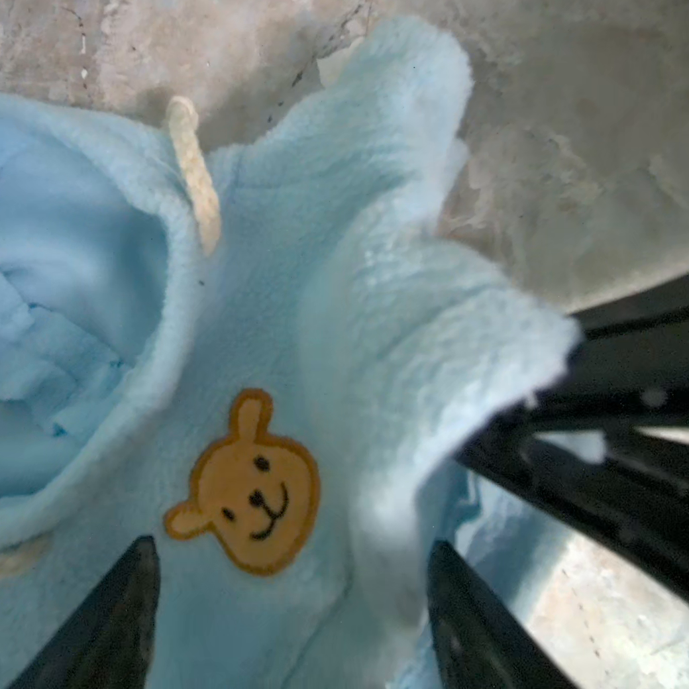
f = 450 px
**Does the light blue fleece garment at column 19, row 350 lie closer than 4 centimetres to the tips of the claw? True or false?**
False.

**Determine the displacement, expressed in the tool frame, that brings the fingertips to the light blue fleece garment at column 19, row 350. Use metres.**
0.070 metres to the left, 0.025 metres up, 0.039 metres forward.

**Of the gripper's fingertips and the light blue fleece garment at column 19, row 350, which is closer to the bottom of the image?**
The gripper's fingertips.

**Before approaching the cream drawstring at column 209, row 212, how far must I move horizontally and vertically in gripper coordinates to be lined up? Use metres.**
0.017 metres to the left, 0.060 metres up.

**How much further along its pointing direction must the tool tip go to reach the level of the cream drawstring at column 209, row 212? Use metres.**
0.035 metres.

